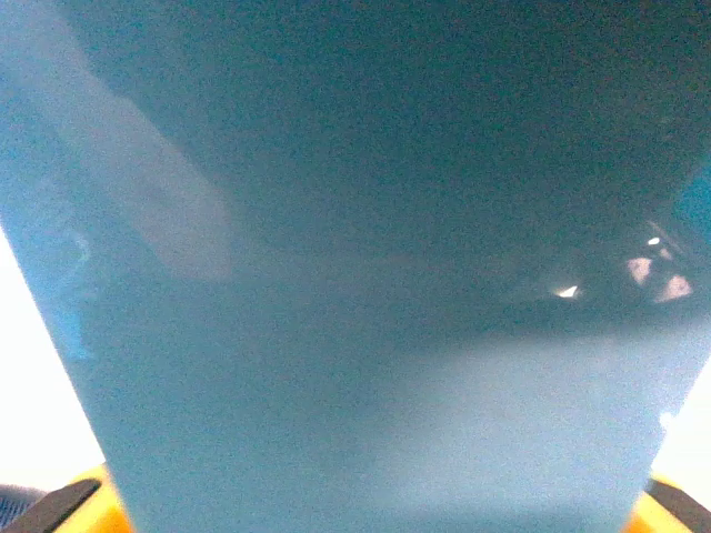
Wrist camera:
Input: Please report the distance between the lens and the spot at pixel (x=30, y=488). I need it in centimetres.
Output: 10.9 cm
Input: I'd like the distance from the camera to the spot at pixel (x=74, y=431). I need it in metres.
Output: 0.103 m
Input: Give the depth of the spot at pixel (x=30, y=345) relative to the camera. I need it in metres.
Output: 0.094 m
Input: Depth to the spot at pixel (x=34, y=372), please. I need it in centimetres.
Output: 9.7 cm
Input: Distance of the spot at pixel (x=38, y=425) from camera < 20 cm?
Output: yes
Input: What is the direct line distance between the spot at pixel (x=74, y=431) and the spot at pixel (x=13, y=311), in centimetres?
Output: 3.2 cm
